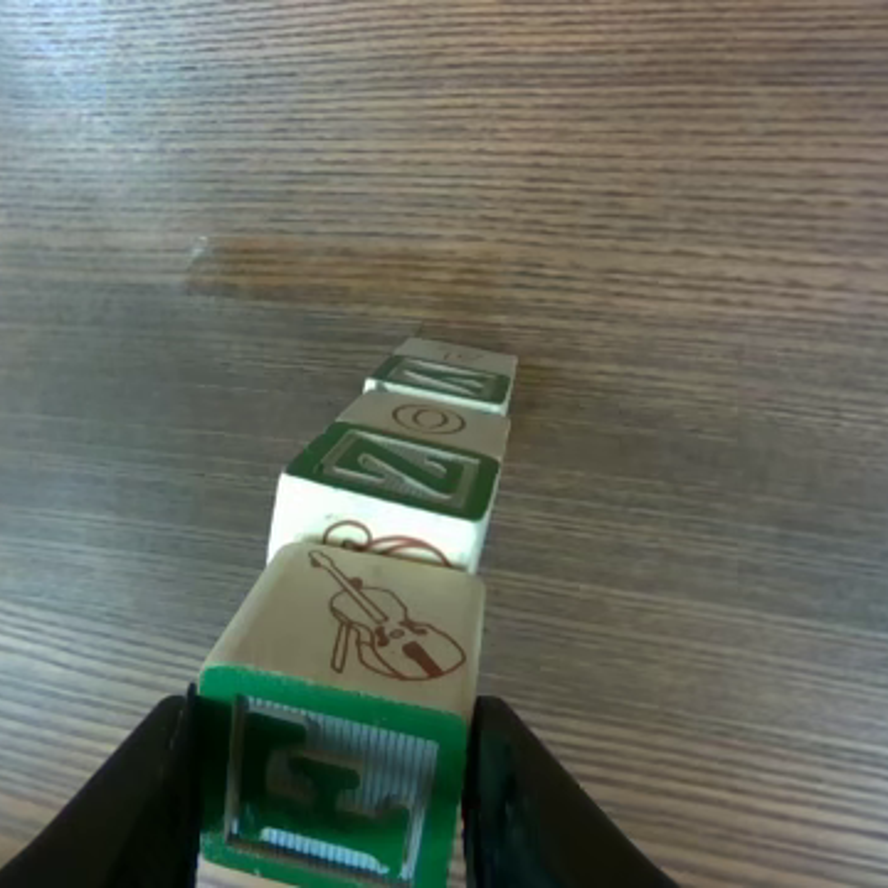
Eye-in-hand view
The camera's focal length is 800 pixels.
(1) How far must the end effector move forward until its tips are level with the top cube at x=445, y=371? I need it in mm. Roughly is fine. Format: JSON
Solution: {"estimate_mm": 108}
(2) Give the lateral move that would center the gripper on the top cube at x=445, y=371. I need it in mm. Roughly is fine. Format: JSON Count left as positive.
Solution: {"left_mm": -25}
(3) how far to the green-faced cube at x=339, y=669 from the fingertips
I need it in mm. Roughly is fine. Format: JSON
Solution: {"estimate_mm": 11}
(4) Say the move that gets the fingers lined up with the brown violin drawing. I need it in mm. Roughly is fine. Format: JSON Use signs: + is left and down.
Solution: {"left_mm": -8, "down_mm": -10}
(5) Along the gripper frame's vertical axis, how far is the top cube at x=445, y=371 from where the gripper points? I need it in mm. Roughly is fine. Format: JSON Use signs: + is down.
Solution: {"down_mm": -8}
